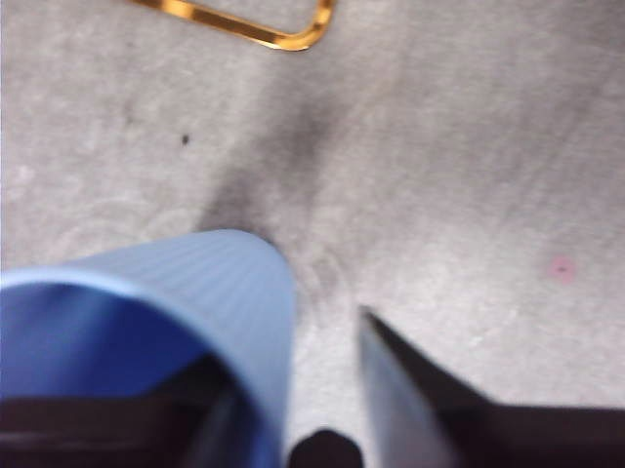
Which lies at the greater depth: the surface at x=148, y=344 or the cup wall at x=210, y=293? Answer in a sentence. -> It's the surface at x=148, y=344.
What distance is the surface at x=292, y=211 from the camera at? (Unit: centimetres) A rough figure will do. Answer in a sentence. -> I'd say 19 centimetres.
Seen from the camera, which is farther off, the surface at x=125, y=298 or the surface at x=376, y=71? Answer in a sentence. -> The surface at x=376, y=71 is more distant.
